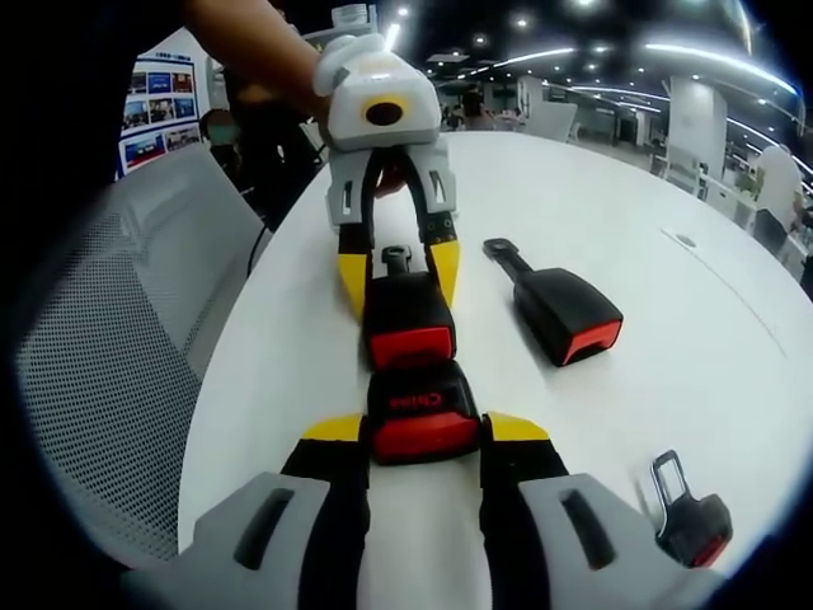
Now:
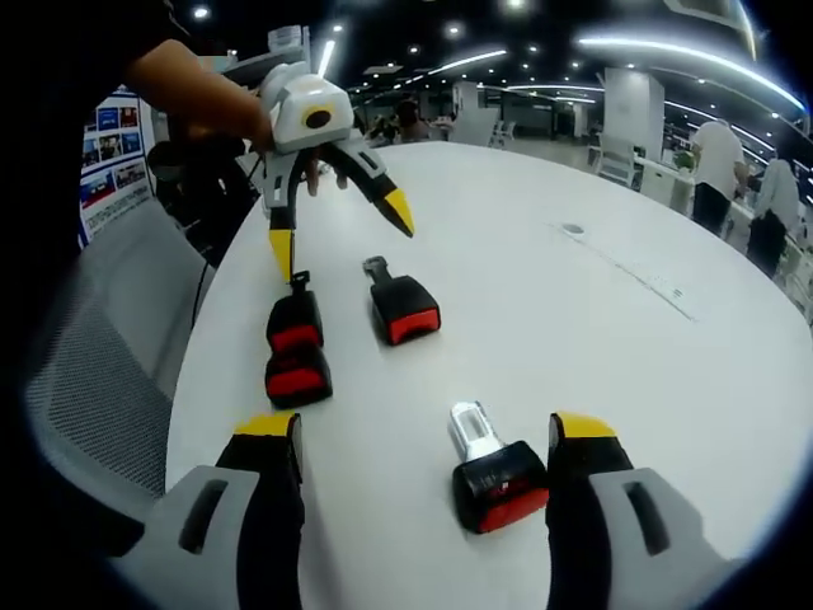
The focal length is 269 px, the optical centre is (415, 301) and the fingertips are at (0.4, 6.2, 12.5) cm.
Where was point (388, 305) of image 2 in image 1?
[562, 308]
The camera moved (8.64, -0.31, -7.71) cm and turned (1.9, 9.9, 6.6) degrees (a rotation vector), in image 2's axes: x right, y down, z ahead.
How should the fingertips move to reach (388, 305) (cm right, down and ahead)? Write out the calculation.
Match in image 1: (562, 308)
Lens distortion: too large to triangulate
Estimated depth: about 23.6 cm
Right of the camera = (x - centre x) * depth / focal length = (388 - 415) * 23.6 / 269 = -2.4 cm
Down from the camera = (y - centre y) * depth / focal length = (305 - 301) * 23.6 / 269 = 0.4 cm
Offset = (right, down, depth) - fingertips = (-2.4, 0.4, 23.6) - (0.4, 6.2, 12.5) = (-2.8, -5.8, 11.1) cm
Between the fingers? no
